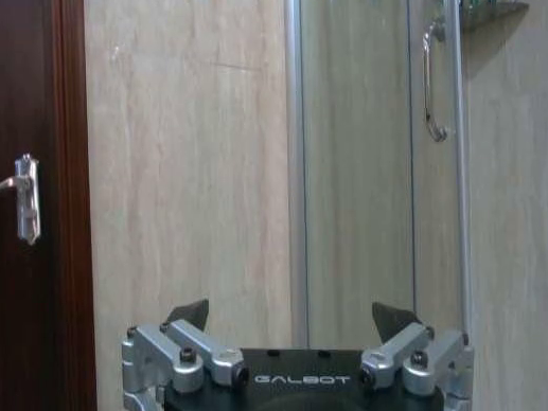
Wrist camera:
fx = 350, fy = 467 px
> Is the point at x=74, y=112 farther from the camera than the point at x=509, y=270? (Y/N)
N
> Say the depth of the point at x=134, y=53. In centimetres, please.
76.7 cm from the camera.
> The point at x=74, y=112 to the point at x=324, y=293, how far in centimetres?
Best guess: 64.7 cm.
> Please tell me the depth of the point at x=324, y=293 as seen from the camera. In centimetres, please.
Estimated at 87.7 cm.
> So how far away from us is the point at x=50, y=316 in this picture in centimetres?
Its depth is about 74.6 cm.
> the depth at the point at x=49, y=325 in centimetres?
Its depth is about 74.8 cm.
